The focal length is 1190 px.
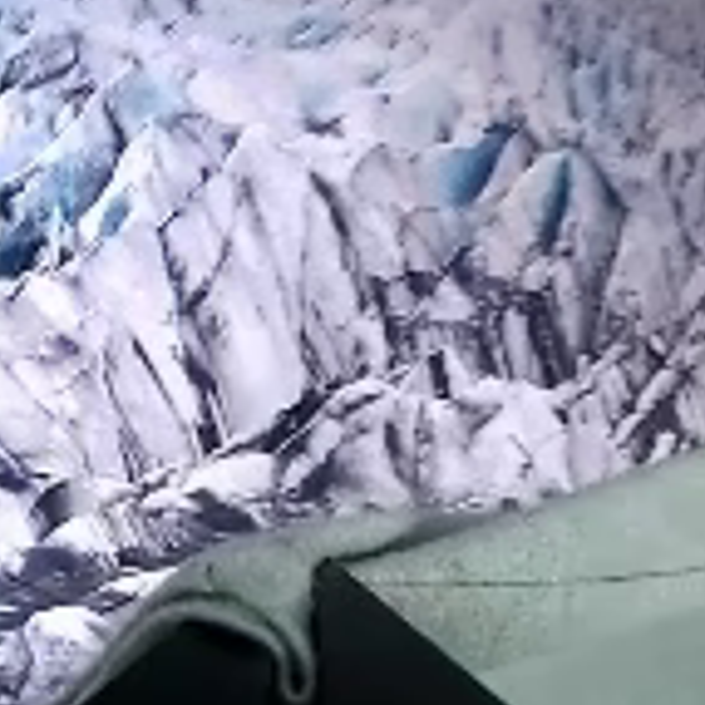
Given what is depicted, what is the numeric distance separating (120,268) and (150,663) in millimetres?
323

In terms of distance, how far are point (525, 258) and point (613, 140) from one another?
9.1 cm

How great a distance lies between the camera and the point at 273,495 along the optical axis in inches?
17.53

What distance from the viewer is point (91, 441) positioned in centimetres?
40.6

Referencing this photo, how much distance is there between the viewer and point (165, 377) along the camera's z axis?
0.428m

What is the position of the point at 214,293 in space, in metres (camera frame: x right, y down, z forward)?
(-0.052, -0.022, 0.447)

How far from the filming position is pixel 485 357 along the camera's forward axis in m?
0.519

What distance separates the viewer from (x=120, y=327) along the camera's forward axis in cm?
42.1

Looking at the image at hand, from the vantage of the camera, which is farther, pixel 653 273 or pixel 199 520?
pixel 653 273

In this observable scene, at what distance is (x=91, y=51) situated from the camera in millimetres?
438

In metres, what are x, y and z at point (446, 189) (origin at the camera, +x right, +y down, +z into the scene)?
(0.041, -0.071, 0.524)

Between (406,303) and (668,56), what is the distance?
22.8 cm

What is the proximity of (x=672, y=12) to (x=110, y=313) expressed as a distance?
36.7 cm

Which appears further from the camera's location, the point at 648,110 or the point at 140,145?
the point at 648,110

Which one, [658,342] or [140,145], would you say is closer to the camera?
[140,145]

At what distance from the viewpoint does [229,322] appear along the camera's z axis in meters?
0.449

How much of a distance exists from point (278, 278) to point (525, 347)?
0.128 metres

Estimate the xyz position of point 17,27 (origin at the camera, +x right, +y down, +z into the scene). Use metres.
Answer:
(-0.120, -0.117, 0.421)

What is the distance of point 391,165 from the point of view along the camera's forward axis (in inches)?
20.06

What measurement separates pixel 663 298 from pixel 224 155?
0.243 m

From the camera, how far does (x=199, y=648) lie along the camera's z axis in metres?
0.120
